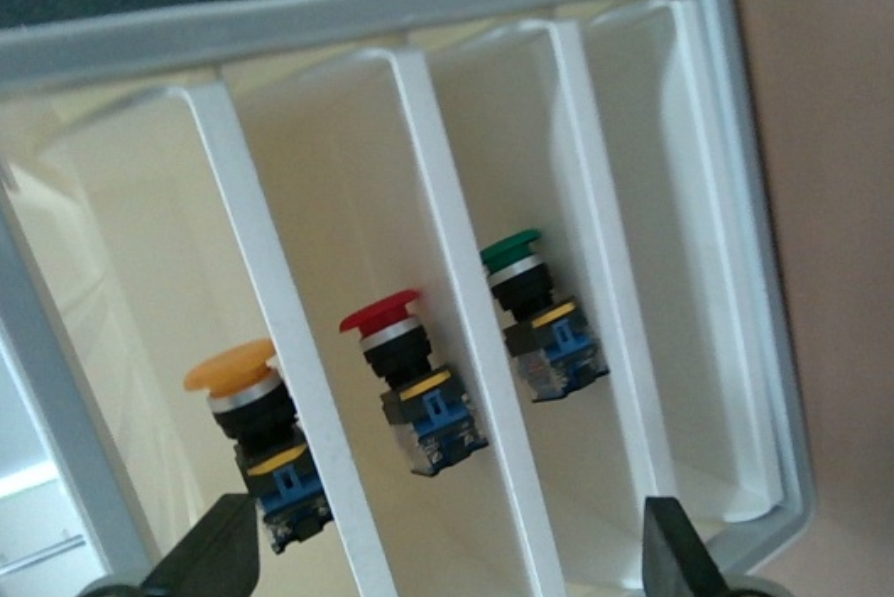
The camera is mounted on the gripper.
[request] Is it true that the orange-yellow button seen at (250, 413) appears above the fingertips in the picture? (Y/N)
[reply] Y.
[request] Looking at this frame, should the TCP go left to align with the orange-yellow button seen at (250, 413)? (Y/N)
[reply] Y.
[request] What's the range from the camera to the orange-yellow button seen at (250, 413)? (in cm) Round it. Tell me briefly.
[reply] The depth of the orange-yellow button seen at (250, 413) is 26 centimeters.
